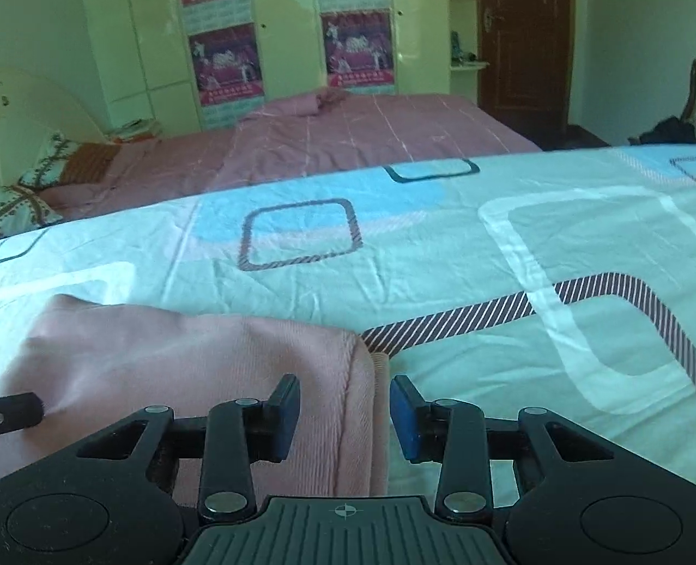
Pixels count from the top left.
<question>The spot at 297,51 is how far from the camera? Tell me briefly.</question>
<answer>Looks like 1.97 m.</answer>
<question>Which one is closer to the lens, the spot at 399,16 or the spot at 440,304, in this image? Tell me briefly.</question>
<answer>That's the spot at 440,304.</answer>
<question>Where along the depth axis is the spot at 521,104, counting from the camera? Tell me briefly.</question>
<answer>2.70 m.</answer>
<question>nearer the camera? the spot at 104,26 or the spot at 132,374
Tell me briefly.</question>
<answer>Pretty sure it's the spot at 132,374.</answer>
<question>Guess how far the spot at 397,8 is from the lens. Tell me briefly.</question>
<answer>The depth is 1.86 m.</answer>
